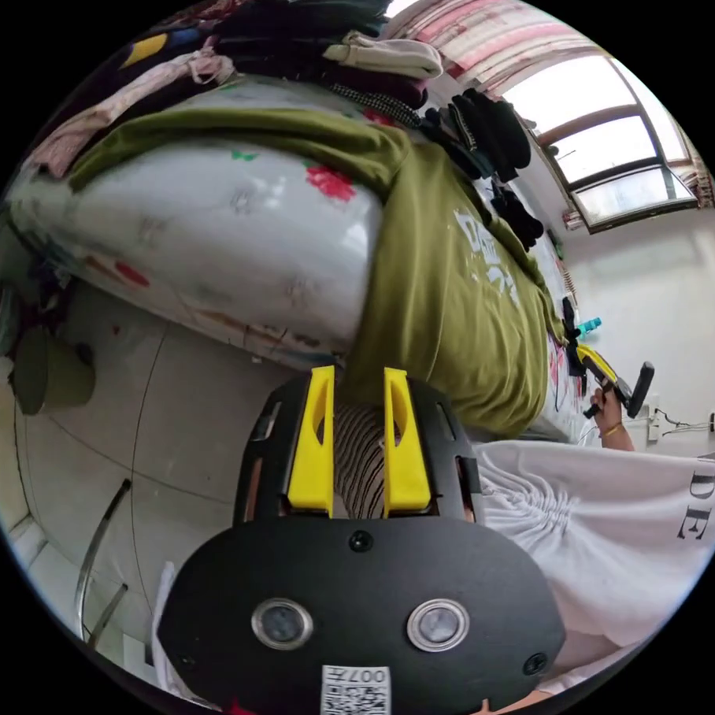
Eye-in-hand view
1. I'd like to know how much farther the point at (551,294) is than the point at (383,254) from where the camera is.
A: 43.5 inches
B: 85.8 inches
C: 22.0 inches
C
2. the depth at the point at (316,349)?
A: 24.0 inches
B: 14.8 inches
B
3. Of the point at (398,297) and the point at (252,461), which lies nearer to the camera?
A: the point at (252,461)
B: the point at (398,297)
A
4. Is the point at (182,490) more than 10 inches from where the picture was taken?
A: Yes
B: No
A
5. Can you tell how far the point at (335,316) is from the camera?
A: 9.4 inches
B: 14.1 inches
A
